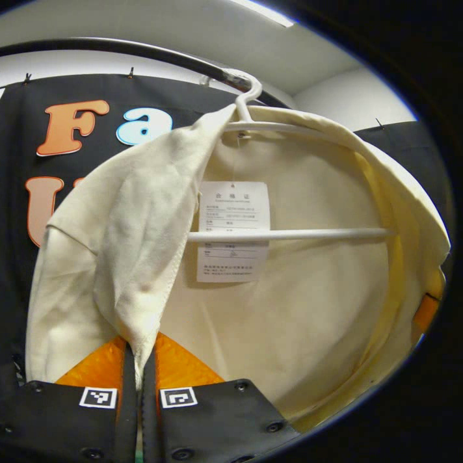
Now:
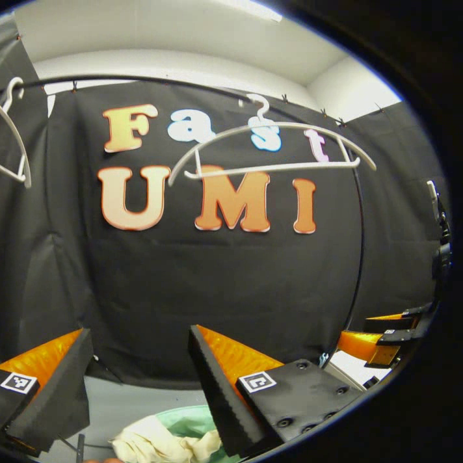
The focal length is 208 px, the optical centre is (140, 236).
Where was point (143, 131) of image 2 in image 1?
[86, 132]
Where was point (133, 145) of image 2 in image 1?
[71, 149]
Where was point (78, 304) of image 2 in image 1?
[10, 327]
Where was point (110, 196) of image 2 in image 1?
[37, 210]
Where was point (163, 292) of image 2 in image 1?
hidden
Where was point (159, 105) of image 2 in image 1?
[113, 100]
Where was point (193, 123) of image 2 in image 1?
[150, 124]
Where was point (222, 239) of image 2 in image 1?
hidden
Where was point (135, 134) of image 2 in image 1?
[76, 135]
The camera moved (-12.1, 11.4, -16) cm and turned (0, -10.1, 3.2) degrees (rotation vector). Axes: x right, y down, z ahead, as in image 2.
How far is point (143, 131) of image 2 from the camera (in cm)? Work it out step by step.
In image 1: (86, 132)
Lens distortion: too large to triangulate
Depth ≈ 85.9 cm
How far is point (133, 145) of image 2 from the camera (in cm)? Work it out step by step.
In image 1: (71, 149)
Lens distortion: too large to triangulate
Depth ≈ 86.6 cm
